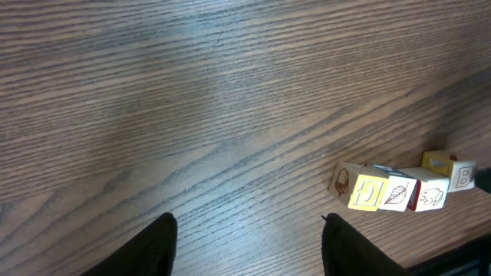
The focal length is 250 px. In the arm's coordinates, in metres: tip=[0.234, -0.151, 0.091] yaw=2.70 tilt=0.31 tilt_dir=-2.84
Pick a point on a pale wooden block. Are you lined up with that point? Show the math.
Pale wooden block: at (428, 195)
Where the gripper would land: (215, 150)
Offset right in the image ≈ 0.180 m
Offset up in the image ≈ -0.044 m
Image right, in the arm's axes = (cos(yaw), sin(yaw)) = (cos(2.70), sin(2.70)) = (-0.904, 0.427)
Image up, in the arm's axes = (-sin(yaw), cos(yaw)) = (-0.427, -0.904)
Move = offset right × image right + offset up × image up = 0.180 × (-0.904, 0.427) + (-0.044) × (-0.427, -0.904) = (-0.144, 0.117) m
New position = tip + move = (0.234, -0.151) + (-0.144, 0.117) = (0.090, -0.034) m
Distance to move = √((-0.144)² + 0.117²) = 0.186 m
Lined up (within 0.02 m)? 0.186 ≥ 0.02, so no
